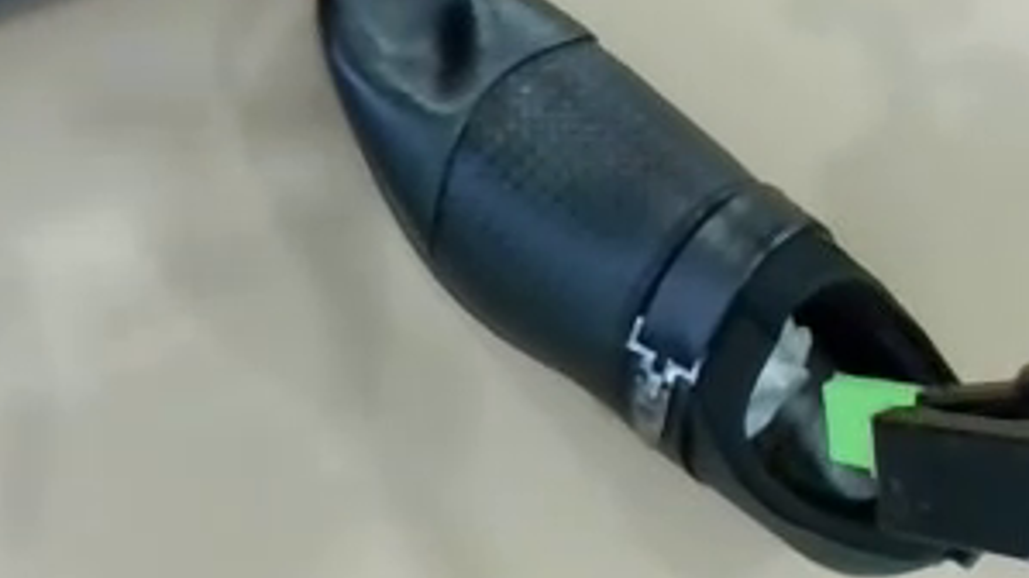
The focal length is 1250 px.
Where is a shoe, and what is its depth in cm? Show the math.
Location: (555, 194)
Endpoints: (548, 365), (728, 152)
Apparent span = √((728 − 548)² + (365 − 152)²) = 279 px
Actual span ≈ 8.7 cm
Depth = focal length × actual span ÷ apparent span = 1250 × 8.7 ÷ 279 = 39.0 cm
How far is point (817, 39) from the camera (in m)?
0.421
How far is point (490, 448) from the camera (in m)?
0.429
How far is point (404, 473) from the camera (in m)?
0.427
